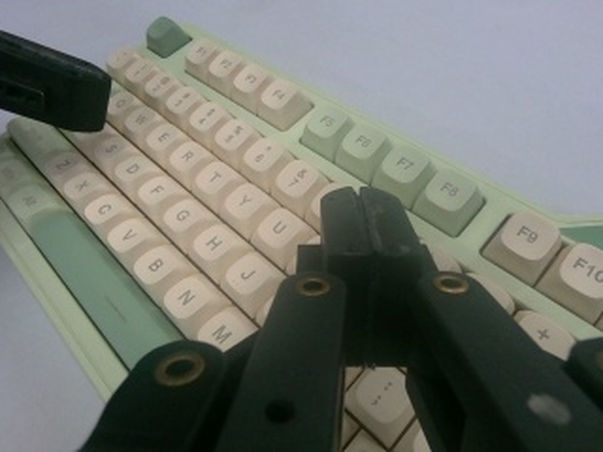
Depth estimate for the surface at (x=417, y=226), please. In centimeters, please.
14.0 cm

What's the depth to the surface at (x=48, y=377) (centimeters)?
15.9 cm

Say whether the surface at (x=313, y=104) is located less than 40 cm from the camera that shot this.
yes

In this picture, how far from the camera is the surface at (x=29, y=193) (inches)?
7.0 in

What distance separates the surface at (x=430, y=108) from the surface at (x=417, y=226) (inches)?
4.1 in

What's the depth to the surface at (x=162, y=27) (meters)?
0.223 m

